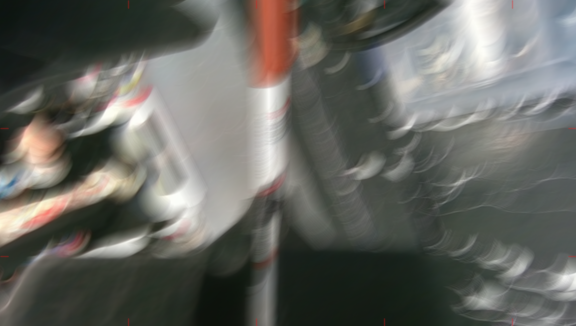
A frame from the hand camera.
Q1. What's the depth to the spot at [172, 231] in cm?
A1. 82.8

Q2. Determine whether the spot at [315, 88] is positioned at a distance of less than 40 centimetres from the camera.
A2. yep

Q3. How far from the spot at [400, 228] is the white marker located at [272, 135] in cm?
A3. 18.5

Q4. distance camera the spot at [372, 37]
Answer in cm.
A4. 15.1

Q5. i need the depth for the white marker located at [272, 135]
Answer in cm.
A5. 12.6

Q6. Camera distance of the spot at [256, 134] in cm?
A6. 34.5

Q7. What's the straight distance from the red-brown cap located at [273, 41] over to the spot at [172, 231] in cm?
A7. 82.2

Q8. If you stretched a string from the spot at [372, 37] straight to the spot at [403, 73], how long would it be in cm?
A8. 3.0

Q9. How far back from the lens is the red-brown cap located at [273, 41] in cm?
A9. 10.7

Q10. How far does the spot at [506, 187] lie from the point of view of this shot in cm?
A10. 18.5

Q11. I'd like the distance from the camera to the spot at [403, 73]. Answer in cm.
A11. 16.6

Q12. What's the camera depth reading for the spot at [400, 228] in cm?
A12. 26.0

